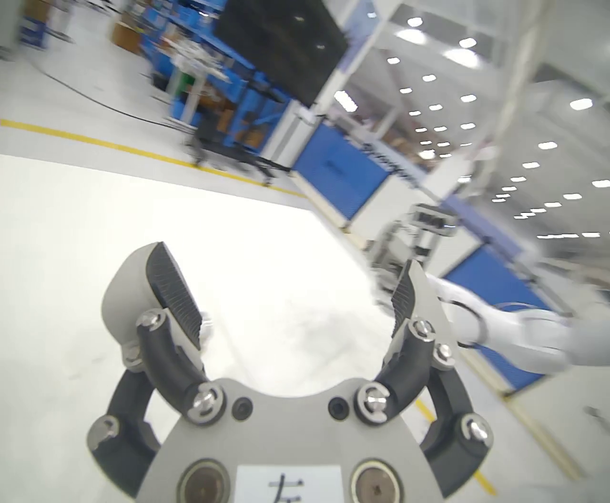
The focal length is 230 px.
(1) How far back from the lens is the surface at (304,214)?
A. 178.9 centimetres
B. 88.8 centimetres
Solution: B. 88.8 centimetres
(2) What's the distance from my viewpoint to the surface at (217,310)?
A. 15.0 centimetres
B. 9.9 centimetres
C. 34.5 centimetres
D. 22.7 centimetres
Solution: C. 34.5 centimetres
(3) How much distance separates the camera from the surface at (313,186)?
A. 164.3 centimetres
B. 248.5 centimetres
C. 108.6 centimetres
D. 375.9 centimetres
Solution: D. 375.9 centimetres
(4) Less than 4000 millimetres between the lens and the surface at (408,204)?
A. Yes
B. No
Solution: A. Yes
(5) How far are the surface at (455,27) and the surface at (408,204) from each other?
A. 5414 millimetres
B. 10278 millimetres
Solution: A. 5414 millimetres
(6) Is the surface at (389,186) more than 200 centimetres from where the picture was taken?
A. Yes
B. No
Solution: A. Yes
